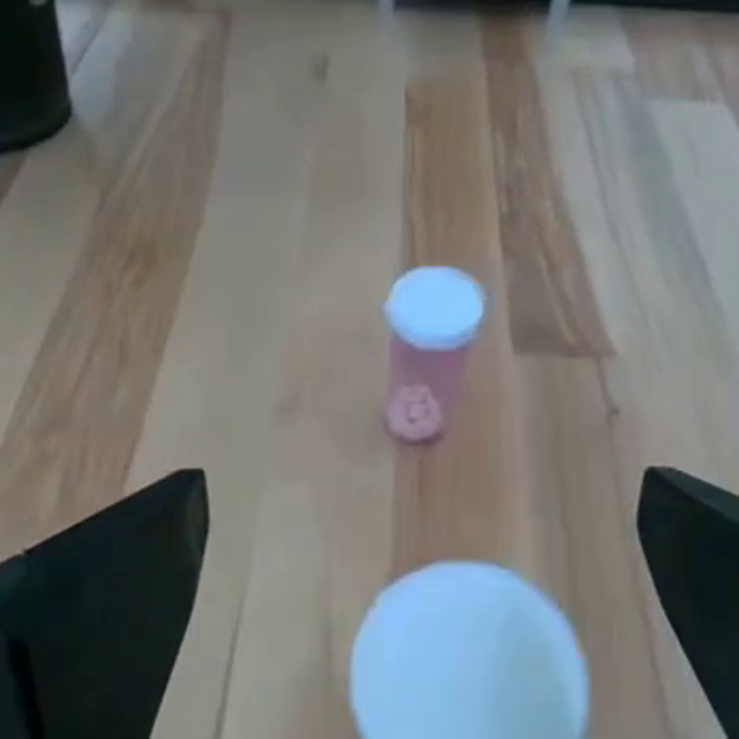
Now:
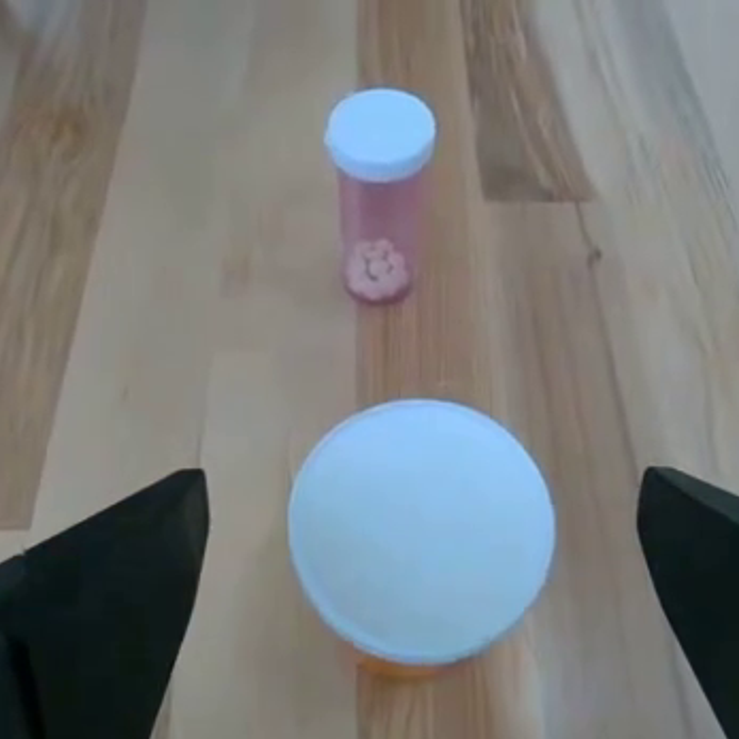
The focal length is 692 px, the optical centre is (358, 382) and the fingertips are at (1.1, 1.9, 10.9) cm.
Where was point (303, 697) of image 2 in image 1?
out of view
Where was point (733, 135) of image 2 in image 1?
out of view
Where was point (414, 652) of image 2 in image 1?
out of view
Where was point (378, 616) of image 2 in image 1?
out of view
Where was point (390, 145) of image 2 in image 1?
[443, 321]
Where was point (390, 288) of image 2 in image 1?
[427, 430]
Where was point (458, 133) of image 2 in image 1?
[492, 289]
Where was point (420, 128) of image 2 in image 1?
[469, 307]
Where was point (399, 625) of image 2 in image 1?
out of view
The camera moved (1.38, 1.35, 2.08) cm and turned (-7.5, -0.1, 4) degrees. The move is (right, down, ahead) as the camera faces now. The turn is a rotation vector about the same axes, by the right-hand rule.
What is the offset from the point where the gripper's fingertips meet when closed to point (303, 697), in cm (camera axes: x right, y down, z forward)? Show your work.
Match in image 1: out of view, so can't triangulate
Depth by eye ≈ 16.4 cm
Right of the camera = (x − centre x) × depth / focal length = (303 − 358) × 16.4 / 692 = -1.3 cm
Down from the camera = (y − centre y) × depth / focal length = (697 − 382) × 16.4 / 692 = 7.5 cm
Offset = (right, down, depth) − fingertips = (-1.3, 7.5, 16.4) − (1.1, 1.9, 10.9) = (-2.4, 5.6, 5.5) cm
Would the fingertips close on that exact spot? no
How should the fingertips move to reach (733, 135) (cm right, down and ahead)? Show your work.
Match in image 1: out of view, so can't triangulate
Depth by eye ≈ 25.5 cm
Right of the camera ≈ 14.0 cm
Down from the camera ≈ -9.2 cm
Offset = (right, down, depth) − fingertips = (14.0, -9.2, 25.5) − (1.1, 1.9, 10.9) = (12.9, -11.1, 14.6) cm
Would the fingertips close on that exact spot? no
